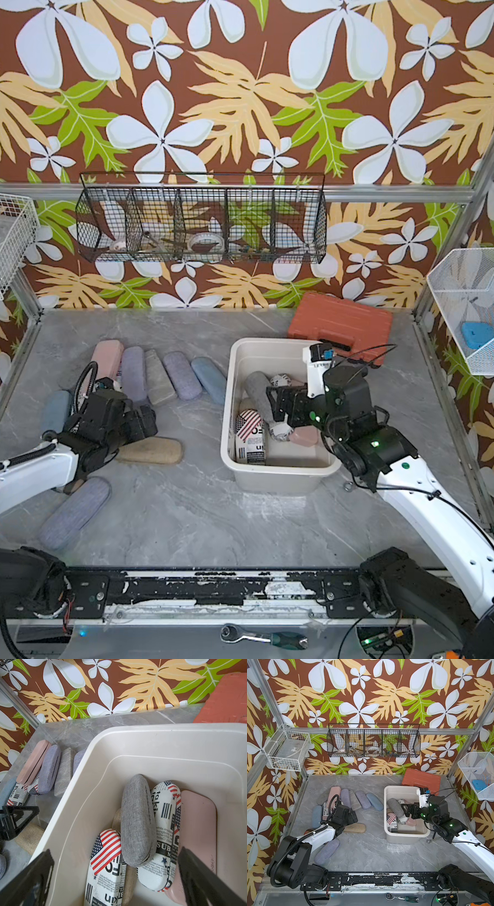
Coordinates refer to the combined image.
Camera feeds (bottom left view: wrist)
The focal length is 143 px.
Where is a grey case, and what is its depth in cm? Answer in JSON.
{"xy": [137, 821], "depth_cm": 21.0}
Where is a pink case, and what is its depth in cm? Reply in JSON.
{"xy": [196, 827], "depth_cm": 23.9}
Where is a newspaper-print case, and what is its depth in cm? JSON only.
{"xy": [106, 867], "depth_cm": 22.9}
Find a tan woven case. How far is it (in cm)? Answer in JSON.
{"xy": [30, 836], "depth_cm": 38.4}
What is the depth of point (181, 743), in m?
0.20
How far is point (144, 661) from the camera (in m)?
0.41
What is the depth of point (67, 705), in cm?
64.2
